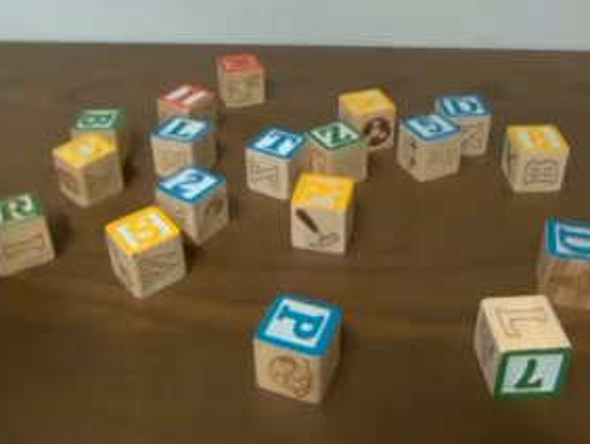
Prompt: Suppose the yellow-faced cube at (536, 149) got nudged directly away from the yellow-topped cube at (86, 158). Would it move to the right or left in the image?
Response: right

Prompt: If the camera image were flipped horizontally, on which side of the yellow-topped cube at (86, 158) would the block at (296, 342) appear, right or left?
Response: left

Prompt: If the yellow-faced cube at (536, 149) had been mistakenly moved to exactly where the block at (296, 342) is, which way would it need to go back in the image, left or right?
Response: right

